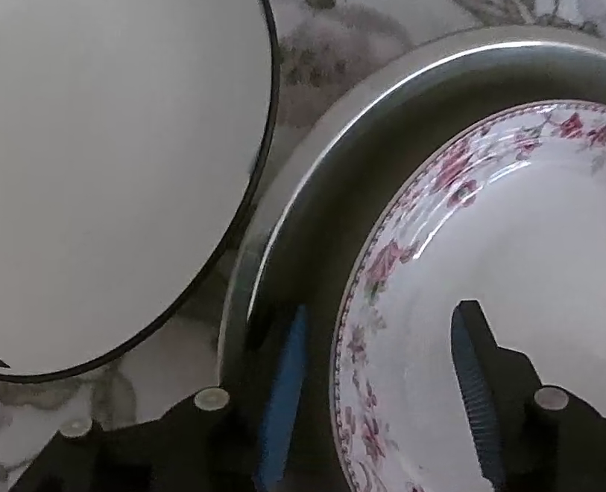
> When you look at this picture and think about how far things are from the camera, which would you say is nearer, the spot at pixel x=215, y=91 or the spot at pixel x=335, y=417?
Closer: the spot at pixel x=335, y=417
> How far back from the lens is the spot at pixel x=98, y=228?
The depth is 15.2cm.
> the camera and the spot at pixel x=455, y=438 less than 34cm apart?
Yes.
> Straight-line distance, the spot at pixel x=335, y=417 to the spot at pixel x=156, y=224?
It's about 8.3cm.
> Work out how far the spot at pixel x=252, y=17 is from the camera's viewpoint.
It's 13.3cm away.
